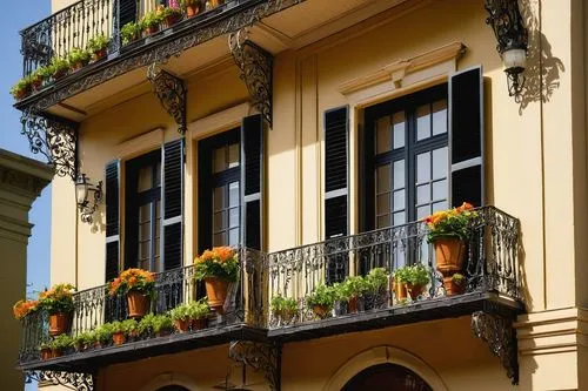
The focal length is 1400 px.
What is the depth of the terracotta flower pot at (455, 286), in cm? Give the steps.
Endpoints: (442, 283), (465, 283)
True size ≈ 24.8 cm
Size in pixels = 465 - 442 = 23 px
Depth = focal length · true size / size in pixels = 1400 · 24.8 / 23 = 1509.6 cm
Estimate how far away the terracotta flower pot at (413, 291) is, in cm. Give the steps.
Endpoints: (405, 287), (425, 287)
True size ≈ 21.7 cm
Size in pixels = 425 - 405 = 20 px
Depth = focal length · true size / size in pixels = 1400 · 21.7 / 20 = 1519.0 cm
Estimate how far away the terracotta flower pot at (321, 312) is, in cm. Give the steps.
Endpoints: (313, 311), (329, 311)
True size ≈ 19.3 cm
Size in pixels = 329 - 313 = 16 px
Depth = focal length · true size / size in pixels = 1400 · 19.3 / 16 = 1688.8 cm
